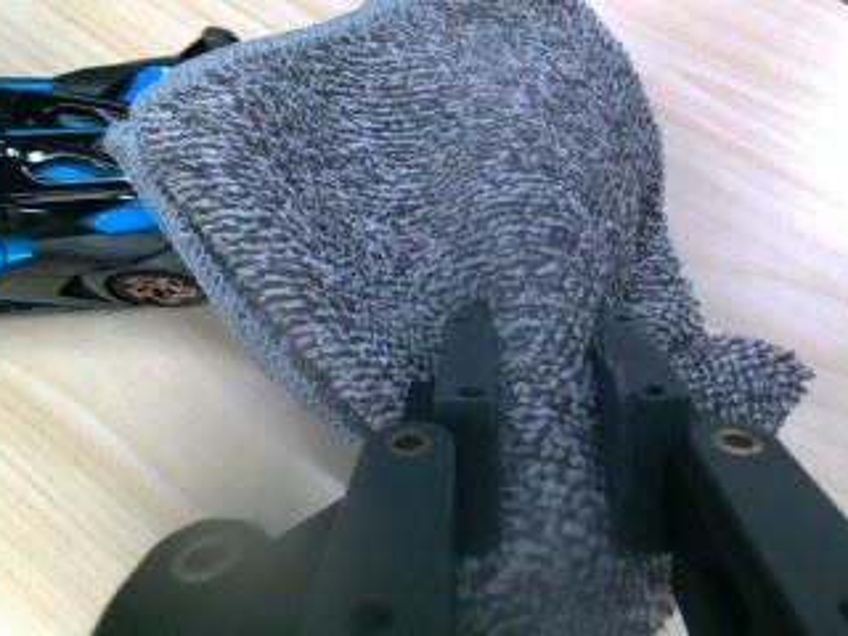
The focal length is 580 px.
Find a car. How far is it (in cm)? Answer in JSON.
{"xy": [43, 237], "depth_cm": 13.6}
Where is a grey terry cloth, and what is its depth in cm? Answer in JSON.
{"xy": [396, 162], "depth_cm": 11.2}
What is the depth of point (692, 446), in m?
0.067
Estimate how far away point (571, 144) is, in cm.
11.5
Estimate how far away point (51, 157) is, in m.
0.139
